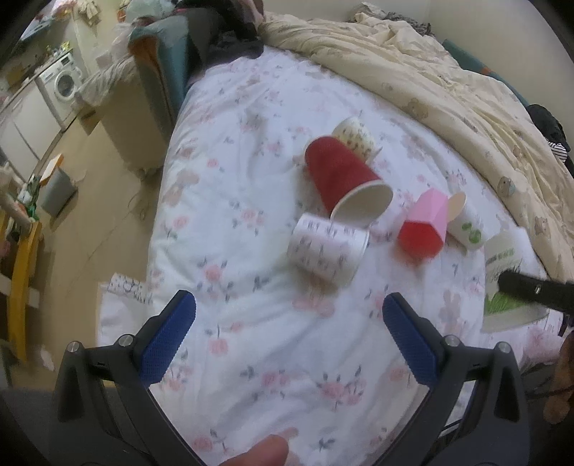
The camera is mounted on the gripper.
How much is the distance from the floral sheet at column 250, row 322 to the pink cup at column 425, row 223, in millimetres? 232 millimetres.
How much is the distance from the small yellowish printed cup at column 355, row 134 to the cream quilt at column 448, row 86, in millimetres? 658 millimetres.
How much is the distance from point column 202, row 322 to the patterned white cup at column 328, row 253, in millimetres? 151 millimetres.
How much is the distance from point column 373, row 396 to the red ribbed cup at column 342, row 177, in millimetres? 251 millimetres.
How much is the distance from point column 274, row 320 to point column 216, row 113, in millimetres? 370 millimetres.
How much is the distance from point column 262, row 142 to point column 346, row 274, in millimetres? 256 millimetres.
